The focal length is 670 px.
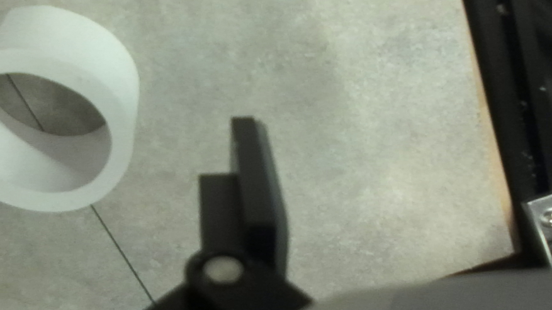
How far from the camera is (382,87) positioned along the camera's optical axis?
0.270 metres

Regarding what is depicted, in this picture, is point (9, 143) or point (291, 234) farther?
point (291, 234)

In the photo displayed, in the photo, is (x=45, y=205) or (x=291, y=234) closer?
(x=45, y=205)

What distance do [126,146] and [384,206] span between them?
0.126 m

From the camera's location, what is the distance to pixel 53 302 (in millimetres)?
308

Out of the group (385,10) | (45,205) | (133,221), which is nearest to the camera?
(45,205)

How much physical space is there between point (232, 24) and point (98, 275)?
5.26 inches

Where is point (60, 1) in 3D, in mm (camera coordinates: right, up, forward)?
(-77, 55, 235)

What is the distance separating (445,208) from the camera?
0.305 metres

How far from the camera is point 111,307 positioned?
1.029ft

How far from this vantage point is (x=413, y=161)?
0.290m

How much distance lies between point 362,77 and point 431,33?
0.030 metres

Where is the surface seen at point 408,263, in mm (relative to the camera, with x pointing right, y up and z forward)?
(60, -49, 320)

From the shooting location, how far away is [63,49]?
21.2 cm

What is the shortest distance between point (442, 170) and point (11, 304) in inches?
7.96

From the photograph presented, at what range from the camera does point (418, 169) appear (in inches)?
11.51

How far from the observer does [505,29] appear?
0.267m

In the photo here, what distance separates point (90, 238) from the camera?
0.956 feet

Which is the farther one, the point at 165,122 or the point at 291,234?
the point at 291,234

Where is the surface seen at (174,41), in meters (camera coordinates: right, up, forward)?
(-0.038, 0.042, 0.248)

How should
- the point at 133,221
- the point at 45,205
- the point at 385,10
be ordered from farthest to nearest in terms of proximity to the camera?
the point at 133,221, the point at 385,10, the point at 45,205

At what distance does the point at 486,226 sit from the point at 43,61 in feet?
0.678
